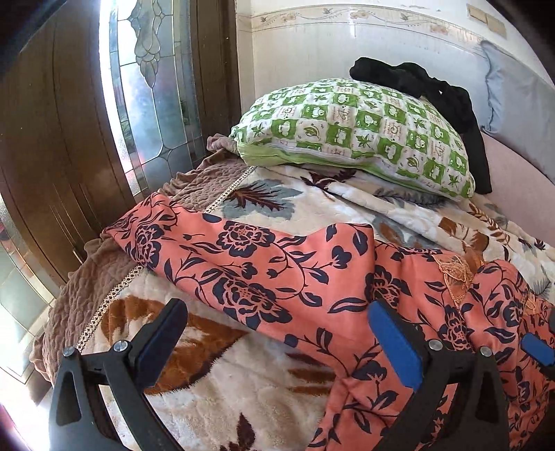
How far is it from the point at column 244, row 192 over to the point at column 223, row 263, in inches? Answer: Around 7.0 inches, point to point.
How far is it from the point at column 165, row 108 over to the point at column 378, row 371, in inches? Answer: Around 33.8 inches, point to point.
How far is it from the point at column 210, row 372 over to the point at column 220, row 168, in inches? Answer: Around 15.3 inches, point to point.
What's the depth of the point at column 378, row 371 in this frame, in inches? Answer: Close to 4.6 inches.
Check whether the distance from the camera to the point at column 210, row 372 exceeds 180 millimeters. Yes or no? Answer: No.
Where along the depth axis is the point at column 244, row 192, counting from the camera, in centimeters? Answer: Depth: 36.2 centimeters.
